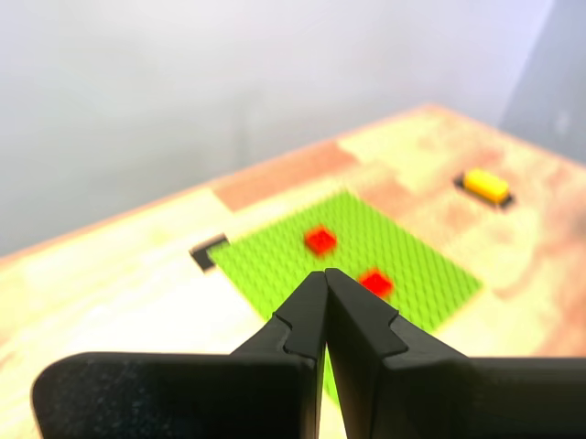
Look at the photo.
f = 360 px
Query: For a loop over y counting down from height-1 in top-left-origin pixel coordinates, which is reached first, the yellow brick seen at <481, 182> or the baseplate?
(1) the yellow brick
(2) the baseplate
Result: (2) the baseplate
Query: Suppose you trimmed away the left half of the picture. Would most of the yellow brick seen at <481, 182> remain?
(1) yes
(2) no
Result: (1) yes
Query: In standard image pixel coordinates, would the check x(the yellow brick seen at <481, 182>) > x(the baseplate) pass?
(1) no
(2) yes
Result: (2) yes
